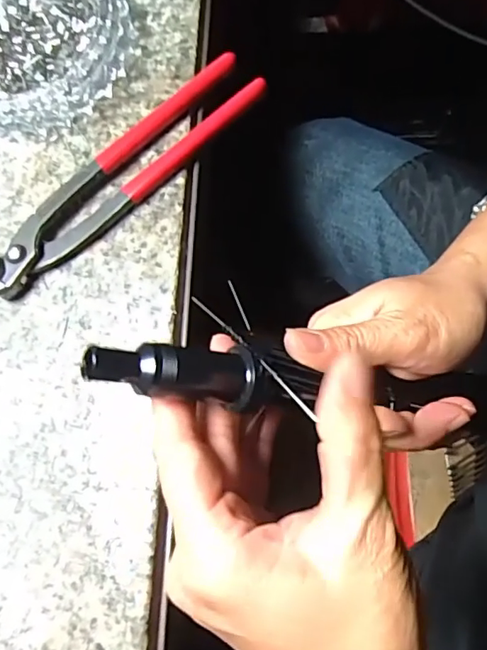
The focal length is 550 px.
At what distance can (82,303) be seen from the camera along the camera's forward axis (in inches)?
12.39

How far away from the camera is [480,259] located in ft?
0.838

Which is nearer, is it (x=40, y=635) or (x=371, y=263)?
(x=40, y=635)

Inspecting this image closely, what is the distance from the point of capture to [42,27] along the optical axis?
0.366 metres

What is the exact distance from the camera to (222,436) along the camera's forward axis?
194 mm

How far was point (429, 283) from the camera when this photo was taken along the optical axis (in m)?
0.240

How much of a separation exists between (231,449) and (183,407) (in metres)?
0.024

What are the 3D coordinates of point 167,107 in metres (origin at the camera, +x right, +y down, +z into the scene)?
(-0.046, -0.131, 0.334)

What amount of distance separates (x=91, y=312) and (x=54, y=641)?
168 millimetres

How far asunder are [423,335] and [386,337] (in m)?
0.016

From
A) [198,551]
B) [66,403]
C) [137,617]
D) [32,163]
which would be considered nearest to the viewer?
[198,551]

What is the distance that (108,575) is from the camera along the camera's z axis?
270mm

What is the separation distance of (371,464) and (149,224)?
21.3cm

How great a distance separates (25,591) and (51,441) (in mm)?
74

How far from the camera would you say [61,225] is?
0.330 meters

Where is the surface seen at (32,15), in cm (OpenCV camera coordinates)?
(-13.9, -20.4, 37.0)

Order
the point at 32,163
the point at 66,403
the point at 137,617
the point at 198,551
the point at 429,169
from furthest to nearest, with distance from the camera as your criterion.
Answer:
the point at 429,169 > the point at 32,163 > the point at 66,403 > the point at 137,617 > the point at 198,551

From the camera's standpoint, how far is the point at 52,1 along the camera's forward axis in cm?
36.8

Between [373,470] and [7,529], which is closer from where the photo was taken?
[373,470]

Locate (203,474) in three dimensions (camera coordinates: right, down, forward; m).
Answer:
(-0.013, 0.047, 0.172)

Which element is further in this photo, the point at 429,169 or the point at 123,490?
the point at 429,169

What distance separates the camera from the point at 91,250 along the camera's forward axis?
0.324 metres

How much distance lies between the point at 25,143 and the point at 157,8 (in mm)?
127
